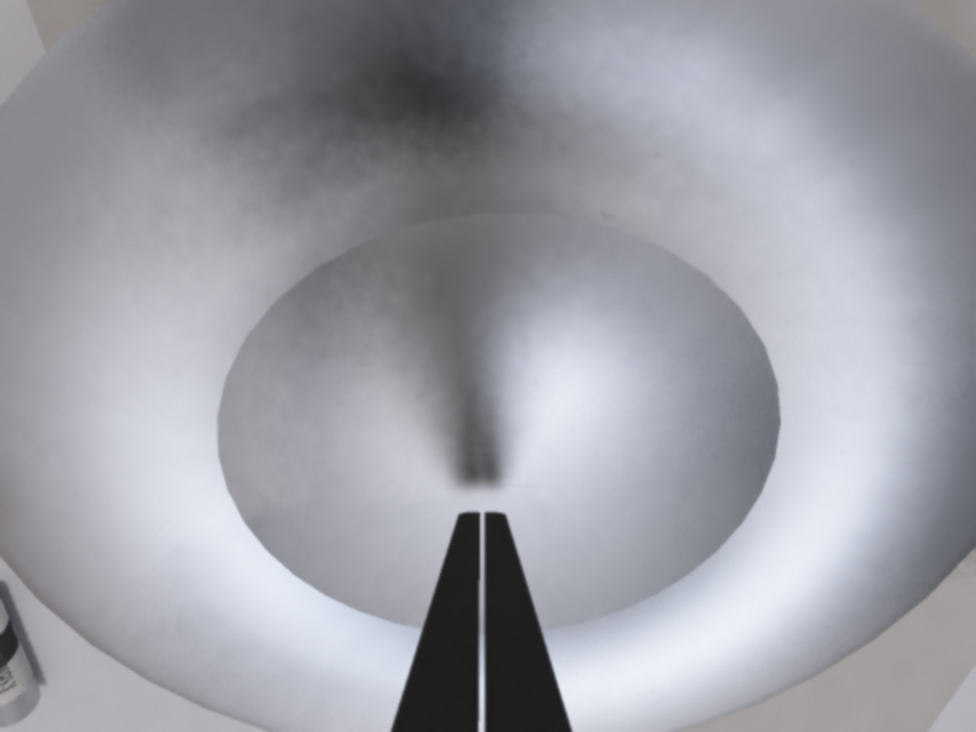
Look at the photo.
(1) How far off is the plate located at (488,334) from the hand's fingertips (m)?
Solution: The fingertips are 0.046 m from the plate located at (488,334).
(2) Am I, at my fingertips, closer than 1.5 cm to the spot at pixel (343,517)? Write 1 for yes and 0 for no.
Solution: 0
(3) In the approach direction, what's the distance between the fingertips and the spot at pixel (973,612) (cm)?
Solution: 1.5 cm in the pointing direction.
